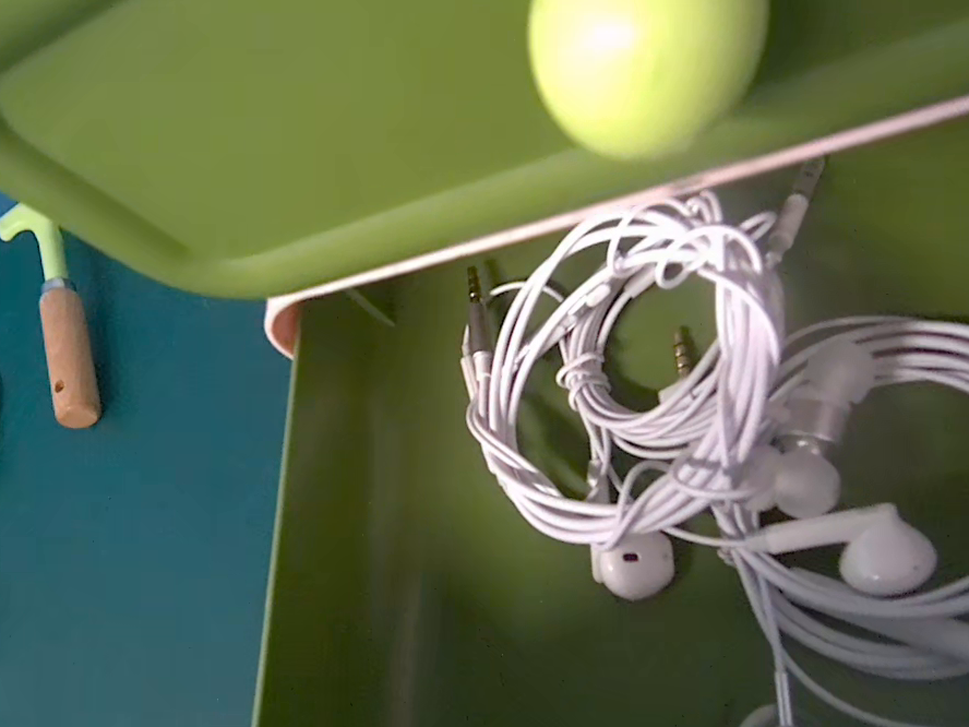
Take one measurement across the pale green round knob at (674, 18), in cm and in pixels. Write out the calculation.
Physical span ≈ 2.3 cm
Endpoints: (529, 18), (767, 18)
Apparent span = 767 - 529 = 238 px
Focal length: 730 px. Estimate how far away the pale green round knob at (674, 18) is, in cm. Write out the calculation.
Depth = focal length * physical span / apparent span = 730 * 2.3 / 238 = 7.1 cm
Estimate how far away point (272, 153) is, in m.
0.103
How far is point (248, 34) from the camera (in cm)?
8.7
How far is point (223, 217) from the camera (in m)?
0.115
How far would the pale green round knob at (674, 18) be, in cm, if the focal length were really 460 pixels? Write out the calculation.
Depth = focal length * physical span / apparent span = 460 * 2.3 / 238 = 4.4 cm
